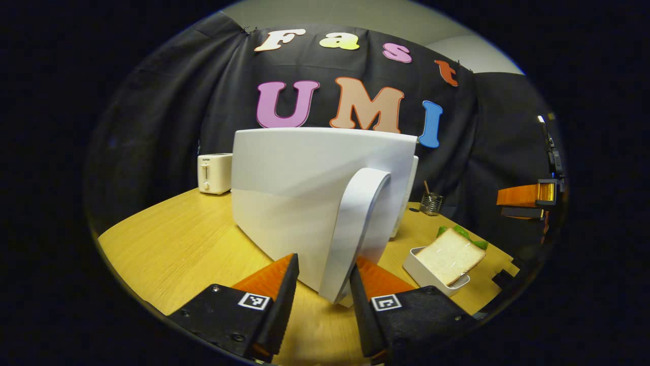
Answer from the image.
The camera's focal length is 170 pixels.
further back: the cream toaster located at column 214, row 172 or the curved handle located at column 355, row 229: the cream toaster
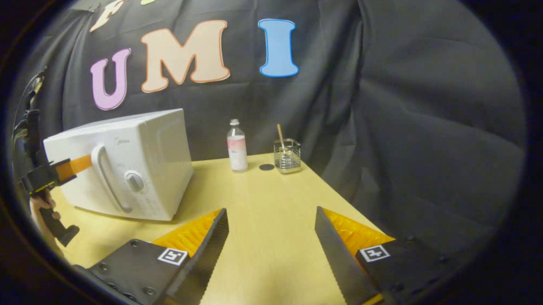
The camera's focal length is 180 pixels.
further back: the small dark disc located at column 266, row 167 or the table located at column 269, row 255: the small dark disc
